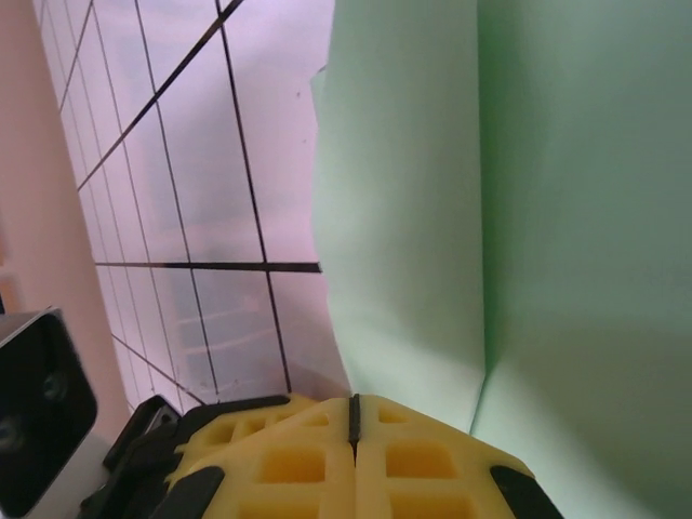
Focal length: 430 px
How far off is the paper at x=519, y=216 from whoever took this picture, in inches? Answer in a sentence.
The paper at x=519, y=216 lies at roughly 3.4 inches from the camera.
How far off is the spot at x=514, y=410 from whoever took this picture, in inches? Answer in a sentence.
The spot at x=514, y=410 lies at roughly 3.9 inches from the camera.
How far off is the spot at x=377, y=154 from whoever took this picture, in inches? Answer in a sentence.
The spot at x=377, y=154 lies at roughly 4.4 inches from the camera.
How far off is the spot at x=71, y=268 from whoever took this picture, in inches? Answer in a sentence.
The spot at x=71, y=268 lies at roughly 23.4 inches from the camera.
